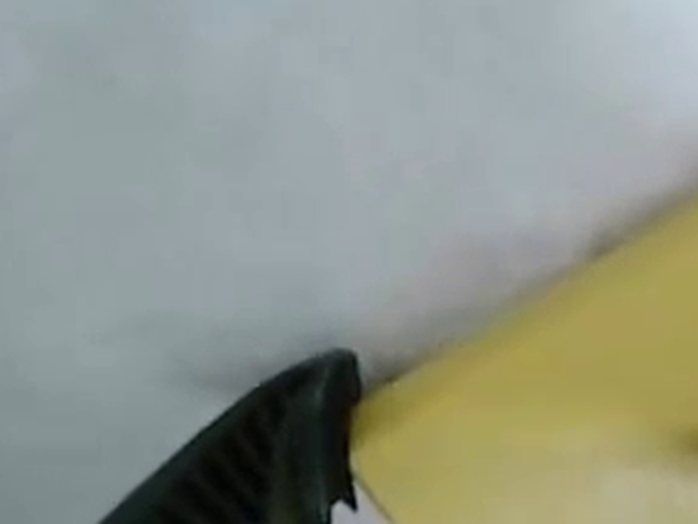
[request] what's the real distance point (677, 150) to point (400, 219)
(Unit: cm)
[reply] 3.1 cm
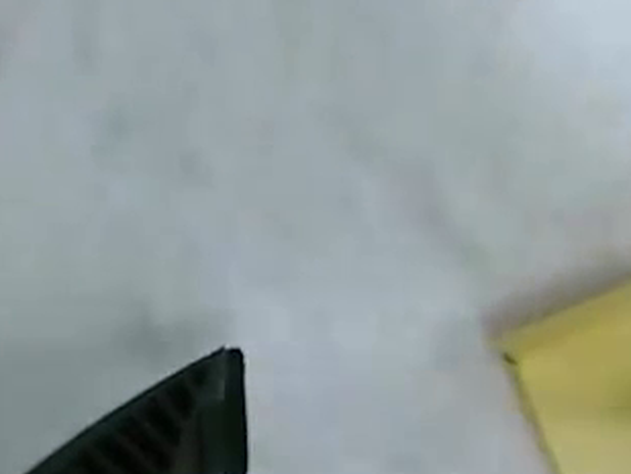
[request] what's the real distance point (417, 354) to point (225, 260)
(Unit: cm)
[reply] 2.9 cm
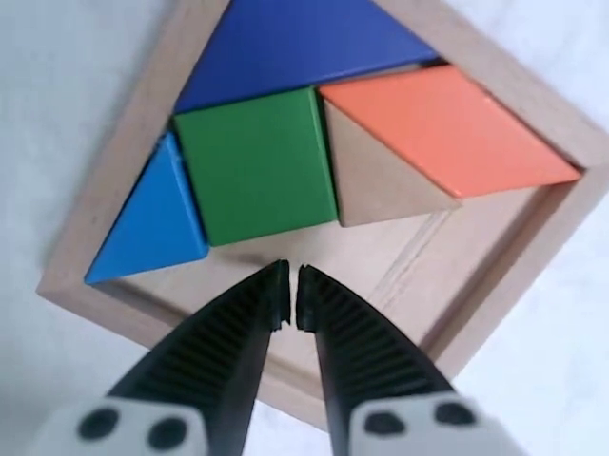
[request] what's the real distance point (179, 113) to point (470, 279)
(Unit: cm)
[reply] 9.9 cm
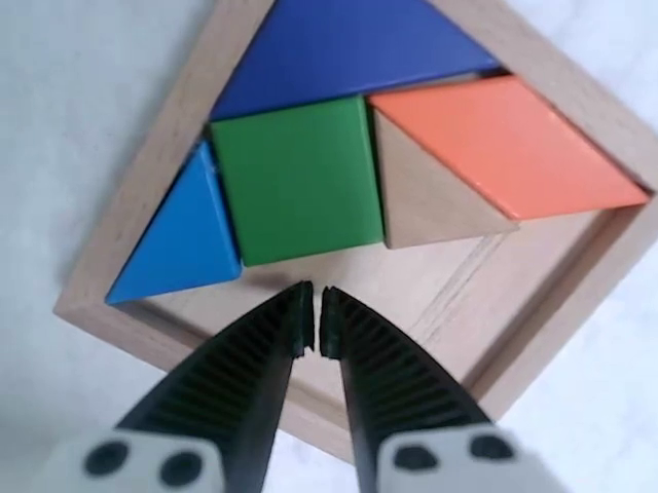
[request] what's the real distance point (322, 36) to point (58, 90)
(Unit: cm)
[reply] 6.5 cm
